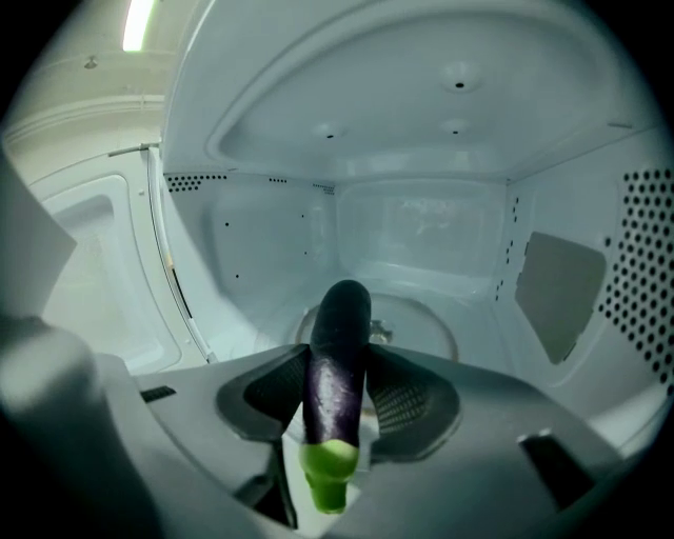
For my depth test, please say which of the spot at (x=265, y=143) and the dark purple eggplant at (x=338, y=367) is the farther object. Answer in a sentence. Measured from the camera, the farther of the spot at (x=265, y=143) and the dark purple eggplant at (x=338, y=367) is the spot at (x=265, y=143).
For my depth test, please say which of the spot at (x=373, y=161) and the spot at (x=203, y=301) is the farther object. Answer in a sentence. Measured from the camera, the farther of the spot at (x=373, y=161) and the spot at (x=203, y=301) is the spot at (x=373, y=161).
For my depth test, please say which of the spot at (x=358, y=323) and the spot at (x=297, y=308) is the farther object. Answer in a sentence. Measured from the camera, the farther of the spot at (x=358, y=323) and the spot at (x=297, y=308) is the spot at (x=297, y=308).
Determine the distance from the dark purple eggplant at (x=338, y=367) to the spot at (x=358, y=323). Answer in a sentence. The Euclidean distance from the dark purple eggplant at (x=338, y=367) to the spot at (x=358, y=323) measures 32 mm.
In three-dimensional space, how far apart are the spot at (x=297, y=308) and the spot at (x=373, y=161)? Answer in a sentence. The spot at (x=297, y=308) and the spot at (x=373, y=161) are 221 mm apart.
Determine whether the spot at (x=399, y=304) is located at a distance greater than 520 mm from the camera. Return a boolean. false
